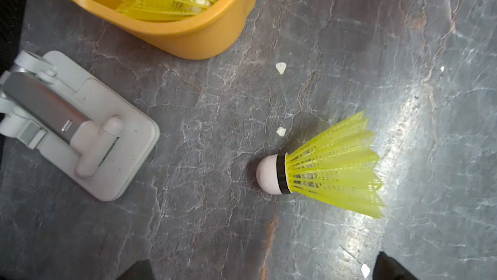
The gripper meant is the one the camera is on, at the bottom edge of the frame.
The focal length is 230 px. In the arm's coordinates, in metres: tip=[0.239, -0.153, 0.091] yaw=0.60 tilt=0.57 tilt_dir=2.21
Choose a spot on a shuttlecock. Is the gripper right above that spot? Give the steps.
Shuttlecock: at (330, 166)
Spot straight below the gripper: (267, 221)
Offset right in the image ≈ 0.040 m
Offset up in the image ≈ 0.039 m
Image right, in the arm's axes = (cos(yaw), sin(yaw)) = (cos(0.60), sin(0.60)) = (0.825, 0.565)
Image up, in the arm's axes = (-sin(yaw), cos(yaw)) = (-0.565, 0.825)
Move = offset right × image right + offset up × image up = 0.040 × (0.825, 0.565) + 0.039 × (-0.565, 0.825) = (0.011, 0.055) m
Goal = tip + move = (0.239, -0.153) + (0.011, 0.055) = (0.250, -0.098) m
Length of the move = √(0.011² + 0.055²) = 0.056 m
Lined up (within 0.02 m)? 0.056 ≥ 0.02, so no
